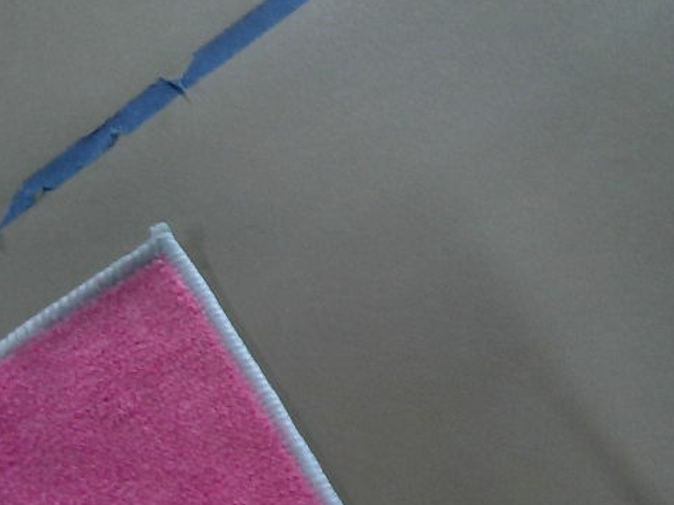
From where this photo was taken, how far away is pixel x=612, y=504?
roughly 20.1 cm
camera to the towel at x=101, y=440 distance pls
roughly 22.3 cm
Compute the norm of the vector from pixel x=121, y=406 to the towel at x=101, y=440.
roughly 1.4 cm
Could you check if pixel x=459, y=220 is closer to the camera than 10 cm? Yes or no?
no
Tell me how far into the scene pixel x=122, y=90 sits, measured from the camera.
roughly 24.5 cm
